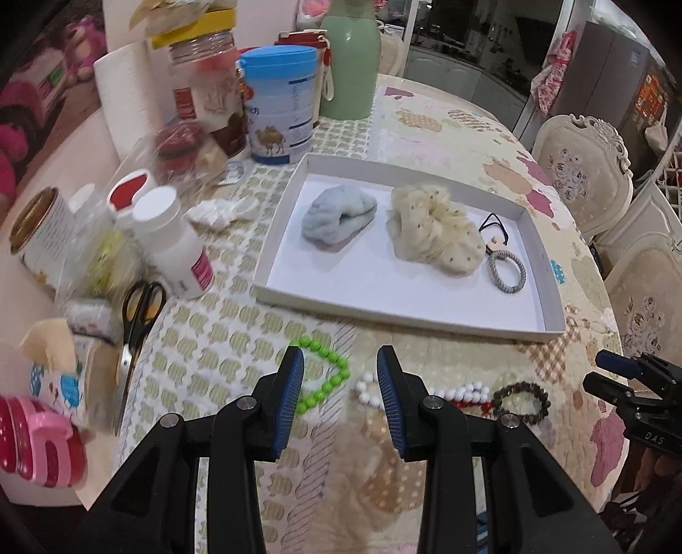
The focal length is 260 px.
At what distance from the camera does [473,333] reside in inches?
8.81

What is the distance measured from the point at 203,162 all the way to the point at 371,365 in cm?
31.1

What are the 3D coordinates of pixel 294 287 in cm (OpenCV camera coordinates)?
(-4.4, 0.1, 24.8)

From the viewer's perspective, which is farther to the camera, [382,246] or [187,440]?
[382,246]

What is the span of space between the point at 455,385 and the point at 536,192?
459 millimetres

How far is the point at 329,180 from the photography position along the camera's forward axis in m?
0.34

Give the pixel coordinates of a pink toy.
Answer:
(39, 448)

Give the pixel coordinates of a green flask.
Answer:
[350, 60]

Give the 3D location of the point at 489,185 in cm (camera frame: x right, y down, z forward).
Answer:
(26.2, -17.8, 38.5)

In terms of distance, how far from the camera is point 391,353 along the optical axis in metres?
0.11

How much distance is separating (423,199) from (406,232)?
4.9 cm

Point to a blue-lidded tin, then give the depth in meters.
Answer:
(279, 105), 0.267 meters

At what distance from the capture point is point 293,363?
0.344ft

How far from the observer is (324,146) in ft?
1.25

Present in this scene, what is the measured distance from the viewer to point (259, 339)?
222 mm

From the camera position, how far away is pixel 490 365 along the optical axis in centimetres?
22.6

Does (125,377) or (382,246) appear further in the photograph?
(382,246)

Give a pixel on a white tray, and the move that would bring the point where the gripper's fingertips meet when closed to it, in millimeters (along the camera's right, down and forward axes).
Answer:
(550,294), offset (264, -24, 122)

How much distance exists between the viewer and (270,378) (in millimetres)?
92

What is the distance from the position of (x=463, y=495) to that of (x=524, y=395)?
0.25 meters

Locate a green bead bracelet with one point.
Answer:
(326,375)

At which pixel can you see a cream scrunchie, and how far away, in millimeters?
(435, 232), 257 millimeters

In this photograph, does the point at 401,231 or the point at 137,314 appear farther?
the point at 401,231
